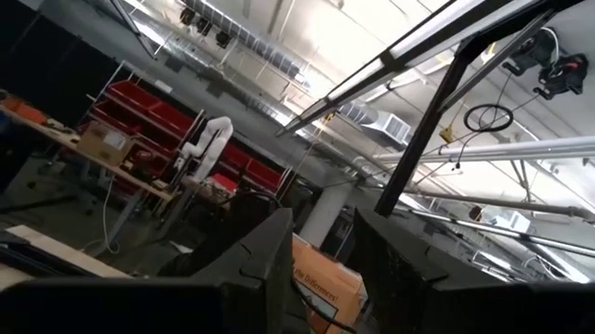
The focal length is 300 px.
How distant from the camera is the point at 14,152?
8.001 ft

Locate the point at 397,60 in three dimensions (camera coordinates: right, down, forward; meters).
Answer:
(0.630, -0.701, 1.926)

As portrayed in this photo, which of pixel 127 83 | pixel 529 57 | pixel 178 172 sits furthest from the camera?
pixel 127 83

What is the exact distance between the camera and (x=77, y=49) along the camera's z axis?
4053 mm

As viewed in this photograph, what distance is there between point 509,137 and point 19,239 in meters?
3.916

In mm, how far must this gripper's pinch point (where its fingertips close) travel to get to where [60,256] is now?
853

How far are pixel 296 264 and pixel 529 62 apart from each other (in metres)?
2.314

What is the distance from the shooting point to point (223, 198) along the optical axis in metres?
2.819

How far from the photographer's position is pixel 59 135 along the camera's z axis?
8.160 feet

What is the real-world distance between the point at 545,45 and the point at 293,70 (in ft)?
8.613

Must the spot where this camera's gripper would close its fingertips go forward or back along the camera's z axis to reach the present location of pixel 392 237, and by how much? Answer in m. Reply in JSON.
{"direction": "back", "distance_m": 0.030}

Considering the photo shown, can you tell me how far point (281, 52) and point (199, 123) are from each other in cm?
159.0

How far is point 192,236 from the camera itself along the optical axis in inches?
138.12

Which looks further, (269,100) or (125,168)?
(269,100)

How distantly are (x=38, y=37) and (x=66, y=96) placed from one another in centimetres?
86.9

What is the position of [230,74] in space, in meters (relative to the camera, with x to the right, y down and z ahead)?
(-1.052, -1.445, 4.562)

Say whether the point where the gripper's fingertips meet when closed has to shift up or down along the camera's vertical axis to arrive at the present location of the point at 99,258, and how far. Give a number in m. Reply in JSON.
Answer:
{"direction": "down", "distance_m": 0.749}

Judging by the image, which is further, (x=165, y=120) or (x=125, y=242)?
(x=165, y=120)

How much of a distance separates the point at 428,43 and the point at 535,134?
2157mm

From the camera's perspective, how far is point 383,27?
2766 millimetres

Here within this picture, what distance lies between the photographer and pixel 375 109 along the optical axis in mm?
4110

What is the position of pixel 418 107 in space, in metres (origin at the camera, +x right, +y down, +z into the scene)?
(1.495, -0.784, 3.756)

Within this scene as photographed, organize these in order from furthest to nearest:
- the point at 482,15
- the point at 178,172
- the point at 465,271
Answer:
the point at 178,172, the point at 482,15, the point at 465,271

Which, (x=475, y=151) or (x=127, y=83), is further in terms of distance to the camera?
(x=127, y=83)

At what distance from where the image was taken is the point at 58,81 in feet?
12.690

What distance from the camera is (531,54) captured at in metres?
1.974

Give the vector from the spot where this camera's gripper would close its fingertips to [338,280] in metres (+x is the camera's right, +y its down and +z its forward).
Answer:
(0.070, 0.207, 0.500)
